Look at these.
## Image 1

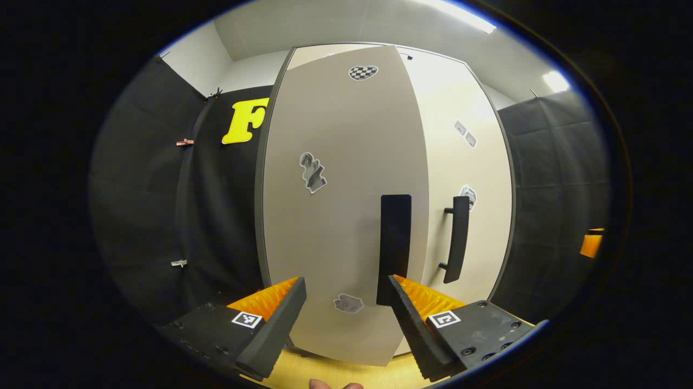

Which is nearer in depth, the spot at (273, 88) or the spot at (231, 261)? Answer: The spot at (273, 88) and the spot at (231, 261) differ in depth, and the closer of them is the spot at (273, 88).
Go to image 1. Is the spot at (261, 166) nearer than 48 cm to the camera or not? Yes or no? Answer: yes
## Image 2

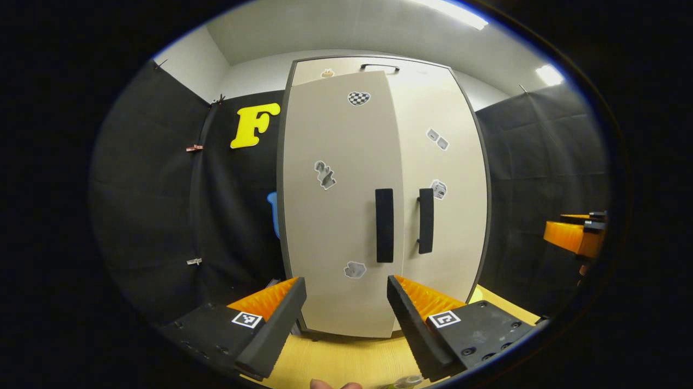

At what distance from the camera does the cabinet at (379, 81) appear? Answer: By my estimate, the cabinet at (379, 81) is 32.7 cm from the camera.
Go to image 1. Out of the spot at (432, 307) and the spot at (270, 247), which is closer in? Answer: For the spot at (432, 307) versus the spot at (270, 247), closer to the camera is the spot at (432, 307).
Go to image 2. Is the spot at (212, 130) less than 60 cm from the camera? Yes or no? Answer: no
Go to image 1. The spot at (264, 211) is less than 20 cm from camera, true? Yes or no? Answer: no
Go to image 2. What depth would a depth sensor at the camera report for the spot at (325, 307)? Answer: Seen from the camera, the spot at (325, 307) lies at a depth of 34.8 cm.
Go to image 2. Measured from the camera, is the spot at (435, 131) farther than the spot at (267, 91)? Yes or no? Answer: no
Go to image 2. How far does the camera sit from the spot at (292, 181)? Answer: The z-distance from the camera to the spot at (292, 181) is 37.2 cm.
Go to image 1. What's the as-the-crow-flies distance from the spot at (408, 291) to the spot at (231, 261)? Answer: The spot at (408, 291) and the spot at (231, 261) sit about 92.8 cm from each other.
